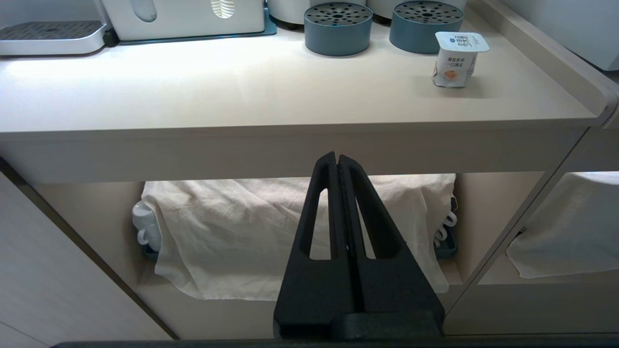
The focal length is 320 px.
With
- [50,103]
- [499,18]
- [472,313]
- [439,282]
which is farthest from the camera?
[472,313]

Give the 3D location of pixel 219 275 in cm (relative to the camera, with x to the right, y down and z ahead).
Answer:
(-22.5, 24.4, 78.1)

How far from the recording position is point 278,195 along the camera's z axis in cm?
74.3

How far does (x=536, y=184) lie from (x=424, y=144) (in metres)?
0.238

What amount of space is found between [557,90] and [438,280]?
1.620 ft

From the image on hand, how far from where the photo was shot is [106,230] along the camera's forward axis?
0.664 m

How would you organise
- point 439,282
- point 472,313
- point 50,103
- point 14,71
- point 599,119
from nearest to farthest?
point 599,119, point 50,103, point 14,71, point 439,282, point 472,313

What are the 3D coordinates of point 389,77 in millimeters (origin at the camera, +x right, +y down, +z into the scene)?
(122, -154, 486)

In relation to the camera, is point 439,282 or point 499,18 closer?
point 499,18

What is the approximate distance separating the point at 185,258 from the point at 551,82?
81.0 cm

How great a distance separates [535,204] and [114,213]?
840 millimetres

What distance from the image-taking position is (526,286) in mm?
784

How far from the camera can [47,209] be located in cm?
52.0

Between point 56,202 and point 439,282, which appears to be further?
point 439,282

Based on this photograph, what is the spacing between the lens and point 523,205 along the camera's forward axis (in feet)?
1.809

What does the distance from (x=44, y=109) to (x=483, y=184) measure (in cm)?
78.5

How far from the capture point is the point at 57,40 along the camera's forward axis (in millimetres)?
544

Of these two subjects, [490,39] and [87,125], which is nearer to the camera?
[87,125]

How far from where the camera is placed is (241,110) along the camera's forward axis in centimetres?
42.5

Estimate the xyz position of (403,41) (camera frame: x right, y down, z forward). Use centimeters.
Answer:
(16.3, -23.7, 54.9)

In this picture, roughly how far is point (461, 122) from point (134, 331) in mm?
1035

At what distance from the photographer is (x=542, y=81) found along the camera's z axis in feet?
1.531

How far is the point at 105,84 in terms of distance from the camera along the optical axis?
1.595 ft
